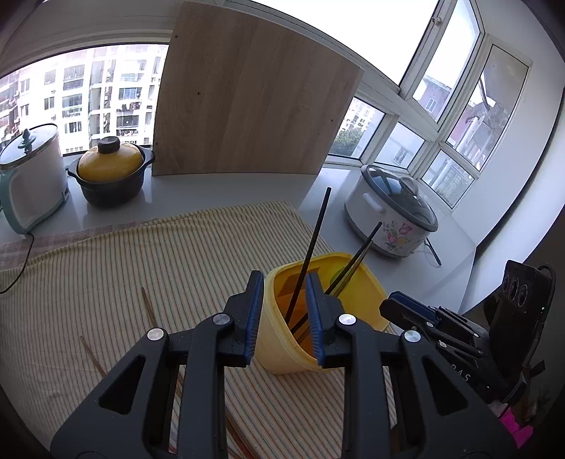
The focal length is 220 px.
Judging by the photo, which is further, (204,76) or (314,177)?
(314,177)

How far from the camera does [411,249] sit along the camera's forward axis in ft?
1.656

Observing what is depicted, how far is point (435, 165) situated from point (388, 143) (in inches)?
25.02

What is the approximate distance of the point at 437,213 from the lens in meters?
1.096

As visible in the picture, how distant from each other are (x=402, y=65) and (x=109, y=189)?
1.147 meters

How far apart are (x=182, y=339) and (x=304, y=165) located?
0.681 m

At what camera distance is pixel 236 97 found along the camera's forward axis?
429 millimetres

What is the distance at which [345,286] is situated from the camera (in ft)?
0.877

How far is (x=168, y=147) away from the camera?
425 millimetres

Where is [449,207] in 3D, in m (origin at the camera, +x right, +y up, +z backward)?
(1.245, 0.118, -1.284)

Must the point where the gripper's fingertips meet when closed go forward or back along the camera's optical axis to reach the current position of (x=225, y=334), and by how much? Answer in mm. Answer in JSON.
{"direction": "back", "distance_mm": 58}

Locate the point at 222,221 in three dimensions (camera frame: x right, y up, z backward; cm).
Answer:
(-12.0, 0.2, -41.8)

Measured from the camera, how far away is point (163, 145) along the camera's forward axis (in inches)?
16.36

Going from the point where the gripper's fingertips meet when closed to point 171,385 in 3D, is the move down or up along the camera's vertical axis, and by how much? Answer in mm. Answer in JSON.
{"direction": "down", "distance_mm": 24}

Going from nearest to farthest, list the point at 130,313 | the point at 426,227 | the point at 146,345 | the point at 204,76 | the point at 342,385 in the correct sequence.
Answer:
the point at 146,345 → the point at 130,313 → the point at 342,385 → the point at 204,76 → the point at 426,227

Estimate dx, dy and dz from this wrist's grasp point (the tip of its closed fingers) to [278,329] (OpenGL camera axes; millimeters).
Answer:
(-4, -56, -39)

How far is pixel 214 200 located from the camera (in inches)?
18.41

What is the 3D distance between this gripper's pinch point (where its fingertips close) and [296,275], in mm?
119

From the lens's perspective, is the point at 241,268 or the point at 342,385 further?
the point at 241,268

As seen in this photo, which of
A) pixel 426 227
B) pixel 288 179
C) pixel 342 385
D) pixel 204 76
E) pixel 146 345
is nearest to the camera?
pixel 146 345

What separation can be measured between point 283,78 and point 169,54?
0.909 feet

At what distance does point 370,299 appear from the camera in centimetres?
25.0

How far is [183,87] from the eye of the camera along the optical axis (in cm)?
35.1

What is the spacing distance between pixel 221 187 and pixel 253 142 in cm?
14.7

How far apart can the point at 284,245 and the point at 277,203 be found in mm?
123

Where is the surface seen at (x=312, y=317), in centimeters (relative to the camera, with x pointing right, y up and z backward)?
(1.2, -3.7, -8.0)
